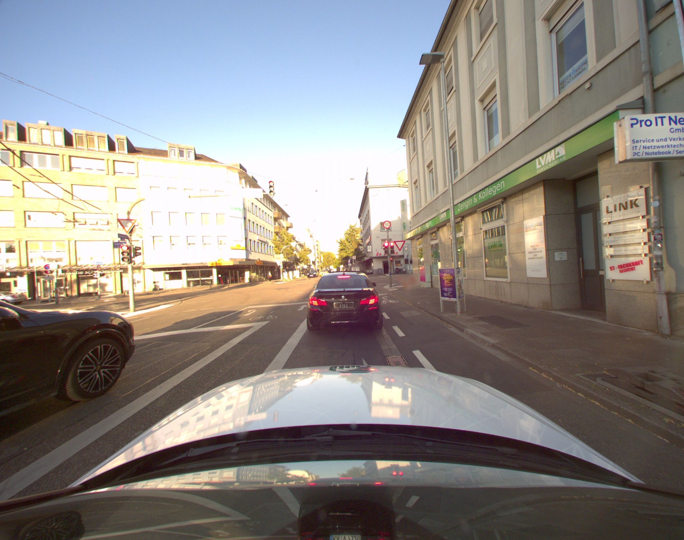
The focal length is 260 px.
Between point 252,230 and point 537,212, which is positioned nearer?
point 537,212

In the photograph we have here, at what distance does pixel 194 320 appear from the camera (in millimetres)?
8616

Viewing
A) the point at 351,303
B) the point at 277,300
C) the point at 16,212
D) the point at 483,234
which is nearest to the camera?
the point at 351,303

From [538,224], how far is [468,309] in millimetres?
2840

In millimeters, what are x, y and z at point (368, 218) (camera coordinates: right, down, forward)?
(4367, -10084, 52384)

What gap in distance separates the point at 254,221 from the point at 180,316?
1353 inches

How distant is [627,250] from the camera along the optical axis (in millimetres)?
4571

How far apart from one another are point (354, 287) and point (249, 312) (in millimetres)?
5724

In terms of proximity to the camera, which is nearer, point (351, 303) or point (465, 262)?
point (351, 303)

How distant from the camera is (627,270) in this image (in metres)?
4.59

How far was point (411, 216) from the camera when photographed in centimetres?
1889

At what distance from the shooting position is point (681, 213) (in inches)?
152

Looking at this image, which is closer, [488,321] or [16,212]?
[488,321]

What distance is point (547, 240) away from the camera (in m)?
6.41

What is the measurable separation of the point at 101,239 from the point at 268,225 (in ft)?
82.2

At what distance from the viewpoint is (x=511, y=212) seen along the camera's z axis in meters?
7.66

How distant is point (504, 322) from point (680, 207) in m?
3.16

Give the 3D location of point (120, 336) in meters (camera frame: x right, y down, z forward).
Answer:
(-3.22, 0.96, 3.64)

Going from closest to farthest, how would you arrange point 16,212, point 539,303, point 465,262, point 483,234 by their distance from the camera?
point 539,303 < point 483,234 < point 465,262 < point 16,212

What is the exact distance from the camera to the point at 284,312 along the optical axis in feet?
31.1

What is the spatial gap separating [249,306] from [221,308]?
1.16 meters

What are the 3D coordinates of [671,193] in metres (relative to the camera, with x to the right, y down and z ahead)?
(5.01, -1.14, 3.95)

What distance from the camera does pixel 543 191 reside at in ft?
21.1
